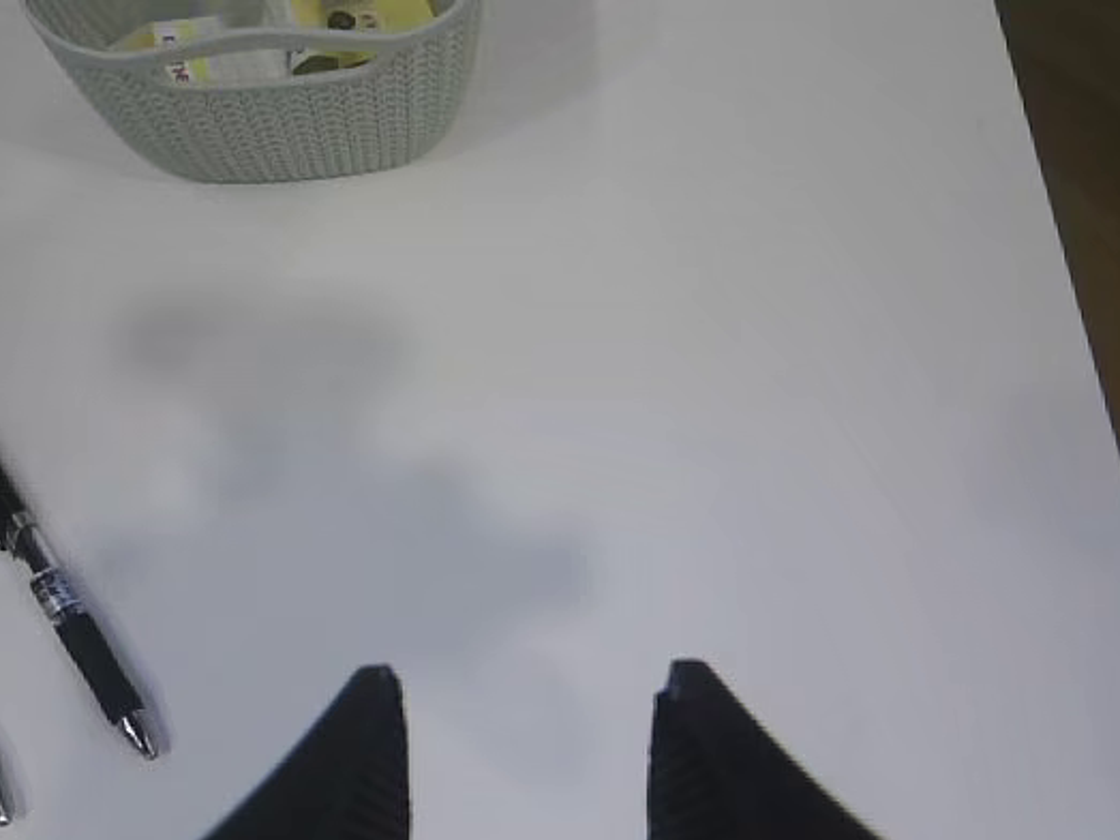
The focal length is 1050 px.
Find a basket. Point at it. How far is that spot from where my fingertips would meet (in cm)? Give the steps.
Where the fingertips would meet: at (524, 694), depth ≈ 12.1 cm
Basket: at (253, 110), depth ≈ 35.2 cm
Ahead = object depth - fingertip depth = 35.2 - 12.1 = 23.1 cm
Right of the fingertips ≈ -9.2 cm
Down from the fingertips ≈ -14.6 cm
Total distance = √(ahead² + right² + down²) = √(23.1² + (-9.2)² + (-14.6)²) = 28.8 cm
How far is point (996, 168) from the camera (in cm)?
43.2
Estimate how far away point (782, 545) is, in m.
0.380
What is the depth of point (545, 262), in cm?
41.1
